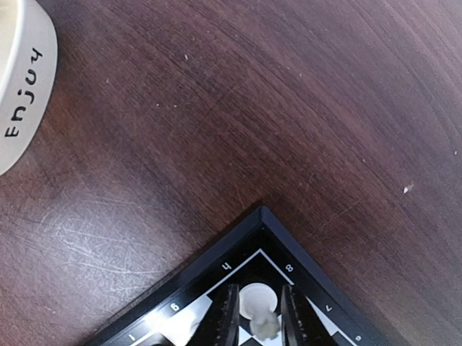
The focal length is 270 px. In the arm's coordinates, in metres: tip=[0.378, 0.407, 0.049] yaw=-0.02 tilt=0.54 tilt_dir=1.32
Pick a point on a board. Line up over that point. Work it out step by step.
Board: pixel (197, 270)
Going straight down, the gripper lands at: (255, 285)
Gap right in the picture ≈ -0.025 m
Gap up in the picture ≈ 0.006 m
Picture right, in the arm's axes = (cos(yaw), sin(yaw)) = (cos(-0.02), sin(-0.02)) = (1.000, -0.020)
Picture up, in the arm's axes = (-sin(yaw), cos(yaw)) = (0.020, 1.000)
Move = gap right · picture right + gap up · picture up = -0.025 · (1.000, -0.020) + 0.006 · (0.020, 1.000) = (-0.025, 0.007) m
Target = tip + move = (0.378, 0.407) + (-0.025, 0.007) = (0.353, 0.414) m
Distance to move = √((-0.025)² + 0.007²) = 0.026 m
Lined up before the move (within 0.02 m)? 0.026 ≥ 0.02, so no
